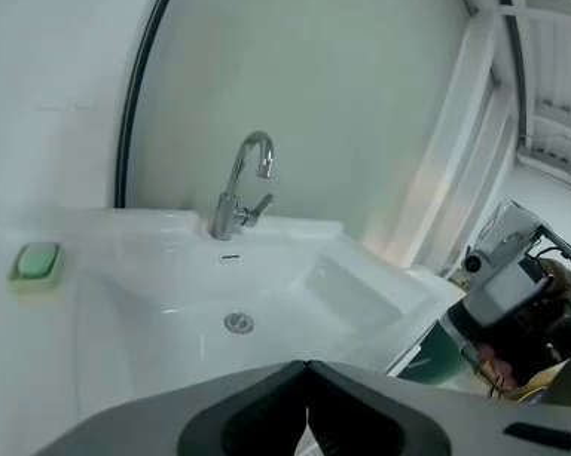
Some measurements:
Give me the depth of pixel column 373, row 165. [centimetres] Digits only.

104.1

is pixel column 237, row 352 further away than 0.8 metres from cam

no

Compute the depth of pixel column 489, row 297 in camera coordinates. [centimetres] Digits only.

10.4

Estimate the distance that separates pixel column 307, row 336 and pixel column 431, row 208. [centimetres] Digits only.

126.6

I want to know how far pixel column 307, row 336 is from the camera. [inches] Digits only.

19.2

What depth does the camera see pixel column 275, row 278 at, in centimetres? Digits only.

59.1

